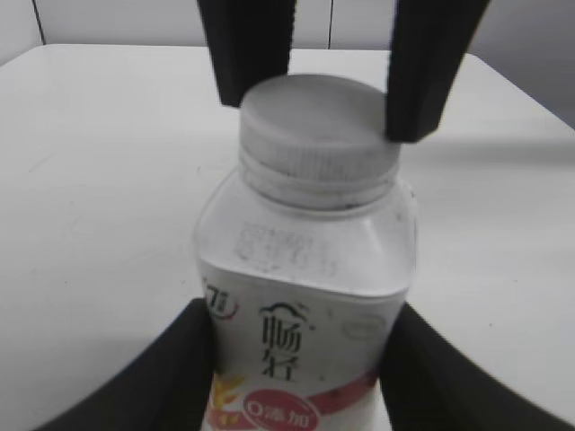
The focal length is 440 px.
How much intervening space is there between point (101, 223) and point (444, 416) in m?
0.24

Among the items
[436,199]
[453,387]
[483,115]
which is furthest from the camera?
[483,115]

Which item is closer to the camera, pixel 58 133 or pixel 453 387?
pixel 453 387

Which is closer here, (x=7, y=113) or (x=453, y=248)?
(x=453, y=248)

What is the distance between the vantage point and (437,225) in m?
0.27

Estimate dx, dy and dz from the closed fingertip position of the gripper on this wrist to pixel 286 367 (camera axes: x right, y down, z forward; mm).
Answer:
(-3, 4, -22)

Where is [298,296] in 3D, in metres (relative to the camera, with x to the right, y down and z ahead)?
(0.002, 0.018, 0.086)

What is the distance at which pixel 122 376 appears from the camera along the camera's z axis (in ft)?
0.27

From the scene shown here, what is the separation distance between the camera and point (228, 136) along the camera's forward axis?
36.1cm

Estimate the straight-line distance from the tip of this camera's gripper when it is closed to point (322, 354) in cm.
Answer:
2.6

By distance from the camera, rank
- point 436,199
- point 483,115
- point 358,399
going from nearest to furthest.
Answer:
point 358,399 < point 436,199 < point 483,115

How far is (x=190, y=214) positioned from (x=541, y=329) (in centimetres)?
20.2

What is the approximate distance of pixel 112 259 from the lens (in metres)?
0.24

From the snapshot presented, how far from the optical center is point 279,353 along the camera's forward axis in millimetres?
96

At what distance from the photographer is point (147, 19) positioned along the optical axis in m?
0.54

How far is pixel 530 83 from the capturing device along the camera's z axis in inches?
23.27

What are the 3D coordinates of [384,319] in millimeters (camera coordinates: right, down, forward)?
(19, 24, 91)

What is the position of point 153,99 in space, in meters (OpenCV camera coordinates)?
(-0.126, -0.095, 0.407)

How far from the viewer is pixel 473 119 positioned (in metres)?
0.41

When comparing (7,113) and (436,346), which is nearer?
(436,346)

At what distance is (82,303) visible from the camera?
0.21 meters

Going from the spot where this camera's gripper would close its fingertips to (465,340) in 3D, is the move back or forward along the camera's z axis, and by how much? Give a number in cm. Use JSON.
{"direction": "forward", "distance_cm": 8.4}

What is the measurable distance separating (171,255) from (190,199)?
0.175 feet

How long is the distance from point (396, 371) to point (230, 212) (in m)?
0.05

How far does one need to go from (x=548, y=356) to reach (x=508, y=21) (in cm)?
47.3

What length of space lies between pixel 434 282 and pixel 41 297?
0.644 feet

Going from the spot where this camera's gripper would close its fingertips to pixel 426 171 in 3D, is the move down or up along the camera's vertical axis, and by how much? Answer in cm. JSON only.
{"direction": "up", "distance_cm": 5.5}
